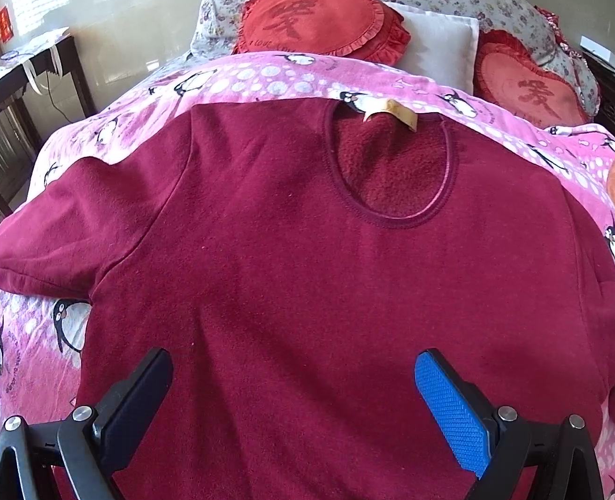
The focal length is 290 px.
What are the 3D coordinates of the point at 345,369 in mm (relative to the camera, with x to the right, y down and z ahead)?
(21, 62, 143)

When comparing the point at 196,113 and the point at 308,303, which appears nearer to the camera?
the point at 308,303

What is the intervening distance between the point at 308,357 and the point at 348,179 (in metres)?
0.116

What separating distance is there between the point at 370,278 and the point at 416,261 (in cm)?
3.1

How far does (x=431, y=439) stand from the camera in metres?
0.114

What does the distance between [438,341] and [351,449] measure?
74 mm

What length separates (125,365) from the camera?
13.8 centimetres

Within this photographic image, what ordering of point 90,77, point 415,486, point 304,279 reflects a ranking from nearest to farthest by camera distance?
point 415,486
point 304,279
point 90,77

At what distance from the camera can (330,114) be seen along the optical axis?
0.207 metres

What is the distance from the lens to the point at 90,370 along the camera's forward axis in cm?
13.1

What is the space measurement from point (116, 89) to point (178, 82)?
1392 mm

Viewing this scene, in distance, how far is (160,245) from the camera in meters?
0.181

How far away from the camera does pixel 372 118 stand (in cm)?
19.8

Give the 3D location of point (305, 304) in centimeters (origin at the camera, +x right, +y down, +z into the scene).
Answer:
(-0.1, 3.1, 16.3)

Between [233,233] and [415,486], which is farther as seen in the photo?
[233,233]

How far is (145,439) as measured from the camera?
4.53 inches

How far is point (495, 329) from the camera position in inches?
5.42

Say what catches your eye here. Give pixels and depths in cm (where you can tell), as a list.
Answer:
- pink penguin blanket (20,340)
- tan label (405,116): 20.0 cm
- white pillow (442,44): 49.7 cm
